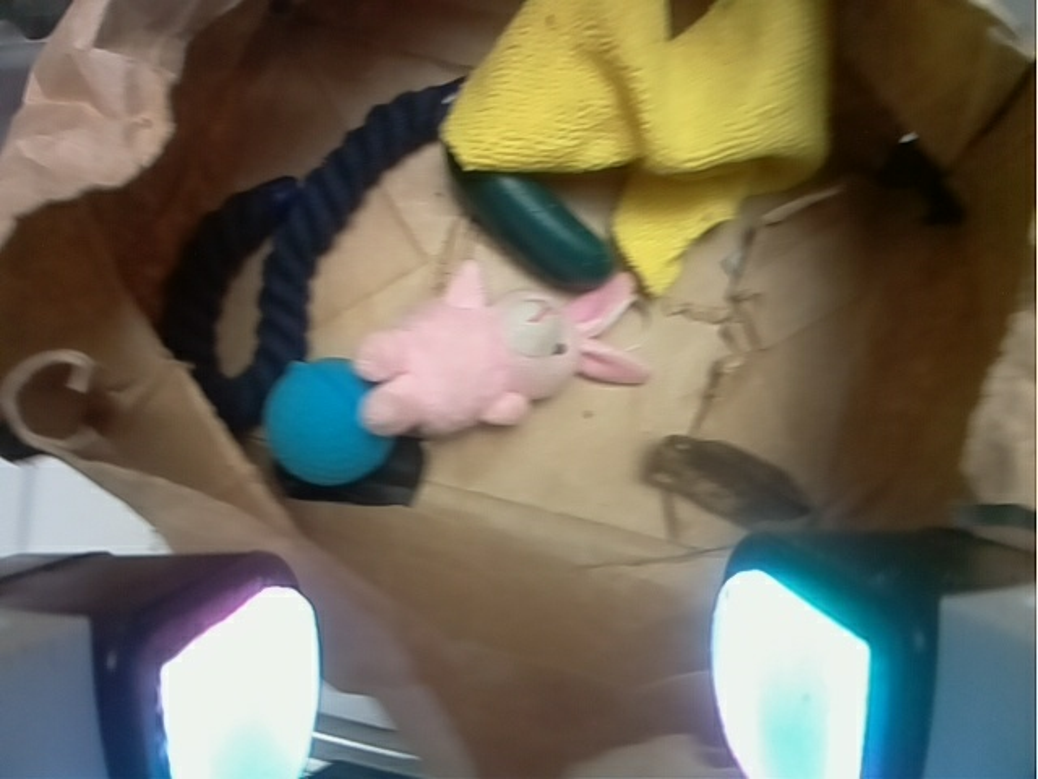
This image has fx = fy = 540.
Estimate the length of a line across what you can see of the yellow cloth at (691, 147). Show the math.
True size ~ 12.1 cm
Opposite edges: (446, 147), (827, 147)
Apparent size = 827 - 446 = 381 px
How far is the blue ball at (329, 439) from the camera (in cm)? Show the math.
True size ~ 4.3 cm
Opposite edges: (295, 362), (348, 482)
Apparent size = sqrt((348 - 295)**2 + (482 - 362)**2) = 131 px
Distance from the camera = focal length * true size / apparent size = 540 * 4.3 / 131 = 17.7 cm
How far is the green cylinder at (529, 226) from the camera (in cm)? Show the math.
True size ~ 2.4 cm
Opposite edges: (509, 250), (556, 196)
Apparent size = sqrt((556 - 509)**2 + (250 - 196)**2) = 72 px
Distance from the camera = focal length * true size / apparent size = 540 * 2.4 / 72 = 18.0 cm
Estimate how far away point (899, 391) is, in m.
0.20
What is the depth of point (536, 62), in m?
0.15
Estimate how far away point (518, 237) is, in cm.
18.3
